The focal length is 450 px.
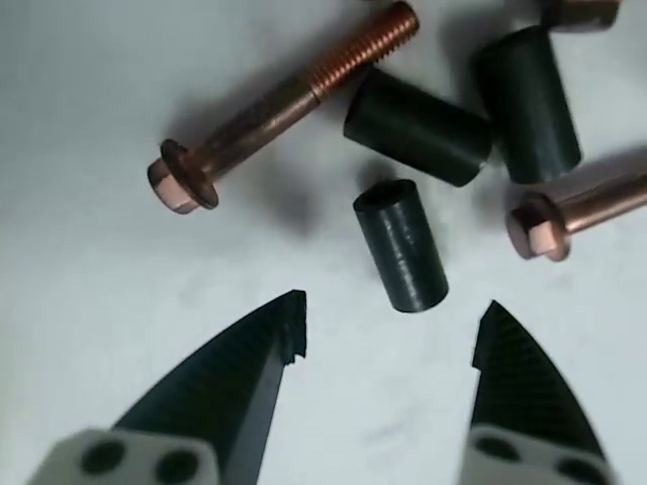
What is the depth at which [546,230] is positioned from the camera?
4.73 inches

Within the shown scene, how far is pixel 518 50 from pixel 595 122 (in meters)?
0.039

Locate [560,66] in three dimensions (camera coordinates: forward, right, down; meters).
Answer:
(0.119, 0.059, -0.046)

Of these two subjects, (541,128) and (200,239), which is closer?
(541,128)

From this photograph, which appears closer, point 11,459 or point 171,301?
point 171,301

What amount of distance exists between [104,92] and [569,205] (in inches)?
4.96

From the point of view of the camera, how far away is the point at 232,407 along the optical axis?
8.7 centimetres

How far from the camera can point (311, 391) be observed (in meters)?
0.158

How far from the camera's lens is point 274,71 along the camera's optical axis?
0.116 metres

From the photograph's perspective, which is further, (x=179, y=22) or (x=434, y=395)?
(x=434, y=395)

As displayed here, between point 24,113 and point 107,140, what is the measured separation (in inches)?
0.83

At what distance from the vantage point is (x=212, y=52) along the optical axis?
114 mm

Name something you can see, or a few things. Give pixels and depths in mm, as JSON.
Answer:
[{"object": "bolt", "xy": [274, 106], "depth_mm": 111}]

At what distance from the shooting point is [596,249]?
14.1 cm

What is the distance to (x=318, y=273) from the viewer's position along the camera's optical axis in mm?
140

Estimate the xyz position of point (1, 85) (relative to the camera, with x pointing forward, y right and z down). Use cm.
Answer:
(11.4, -8.4, -4.0)

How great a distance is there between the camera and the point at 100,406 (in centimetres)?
15.6
